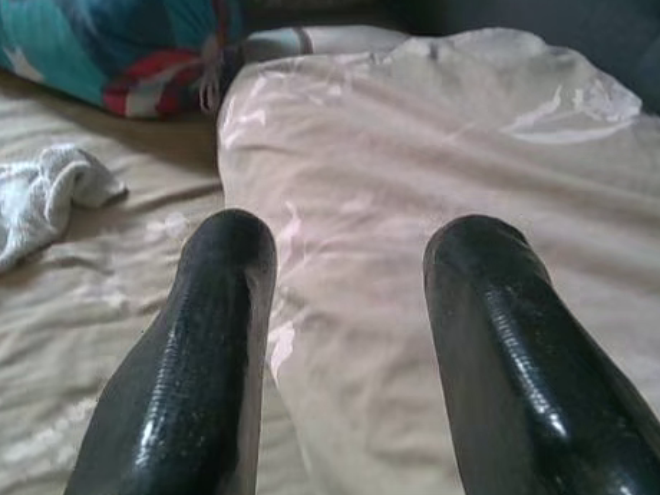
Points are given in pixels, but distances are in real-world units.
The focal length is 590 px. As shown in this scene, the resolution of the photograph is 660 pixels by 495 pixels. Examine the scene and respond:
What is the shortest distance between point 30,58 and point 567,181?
57.8 cm

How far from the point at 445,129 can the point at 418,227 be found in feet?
0.402

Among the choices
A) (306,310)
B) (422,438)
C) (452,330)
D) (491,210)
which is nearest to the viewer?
(452,330)

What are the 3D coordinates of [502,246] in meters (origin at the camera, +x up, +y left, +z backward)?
(0.000, -0.026, -0.088)

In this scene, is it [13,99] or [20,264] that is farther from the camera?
[13,99]

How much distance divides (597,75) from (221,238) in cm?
51.4

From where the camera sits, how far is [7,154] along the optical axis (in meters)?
0.603

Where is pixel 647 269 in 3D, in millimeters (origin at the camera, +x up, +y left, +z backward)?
(-12, -181, -333)

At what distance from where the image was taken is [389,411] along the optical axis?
0.898 ft

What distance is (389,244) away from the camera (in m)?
0.362

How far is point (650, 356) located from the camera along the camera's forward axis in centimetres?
28.4

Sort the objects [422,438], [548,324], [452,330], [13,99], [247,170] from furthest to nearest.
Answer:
[13,99]
[247,170]
[422,438]
[452,330]
[548,324]

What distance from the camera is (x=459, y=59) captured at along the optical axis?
550 millimetres

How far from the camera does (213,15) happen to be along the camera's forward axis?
0.604 meters

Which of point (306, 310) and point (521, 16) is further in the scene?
point (521, 16)

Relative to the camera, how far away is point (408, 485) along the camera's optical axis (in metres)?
0.249

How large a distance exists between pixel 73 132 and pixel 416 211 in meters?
0.443

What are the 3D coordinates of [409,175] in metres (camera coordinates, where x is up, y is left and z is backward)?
(0.051, -0.056, -0.409)

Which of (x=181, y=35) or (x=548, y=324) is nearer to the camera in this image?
(x=548, y=324)

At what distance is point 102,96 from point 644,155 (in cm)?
52.9

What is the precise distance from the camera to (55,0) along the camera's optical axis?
1.855 ft

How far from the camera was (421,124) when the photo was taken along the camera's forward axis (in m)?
0.461

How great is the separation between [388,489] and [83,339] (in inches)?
11.45
